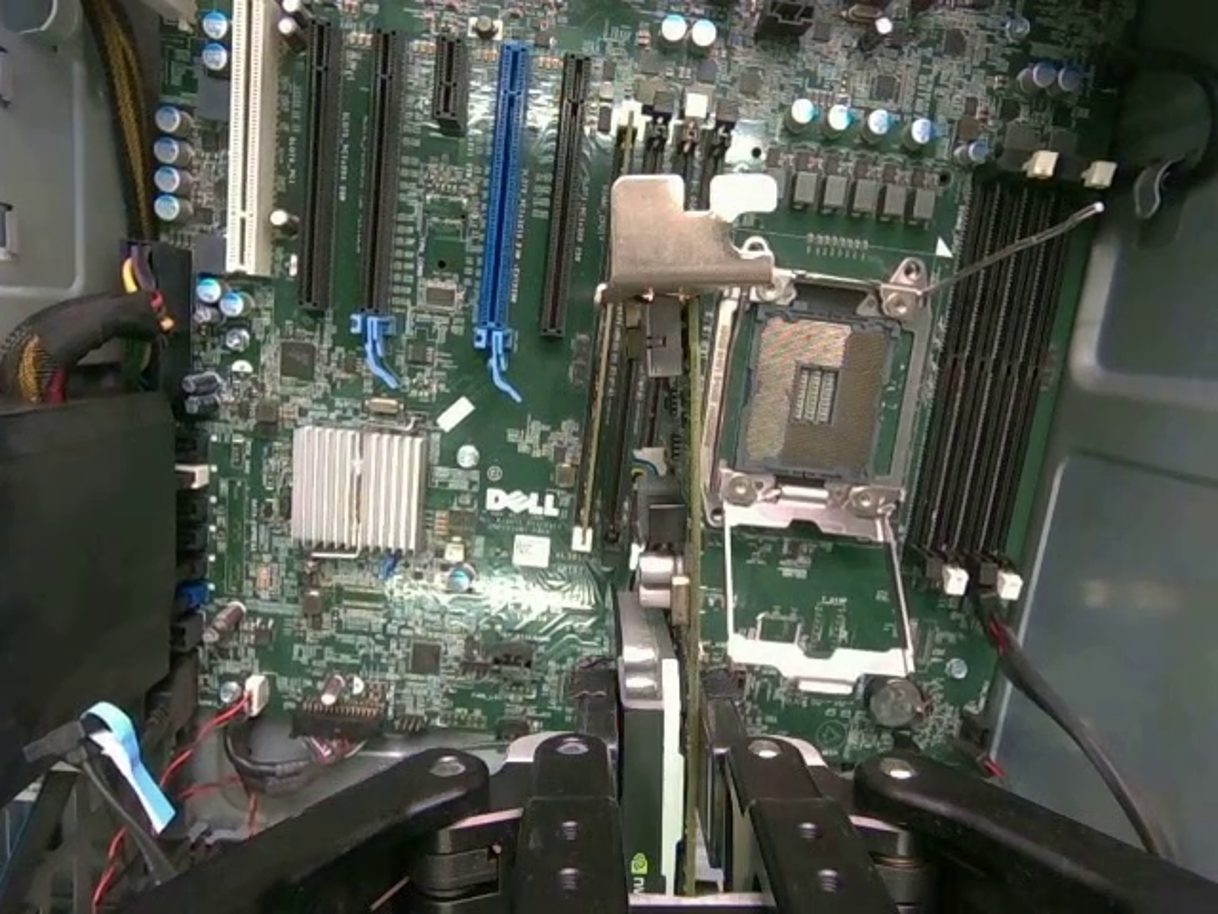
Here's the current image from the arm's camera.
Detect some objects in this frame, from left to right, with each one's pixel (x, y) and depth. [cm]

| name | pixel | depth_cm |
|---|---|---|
| silver heatsink | [353, 490] | 26.4 |
| green motherboard | [438, 176] | 25.1 |
| metal CPU socket | [817, 381] | 26.7 |

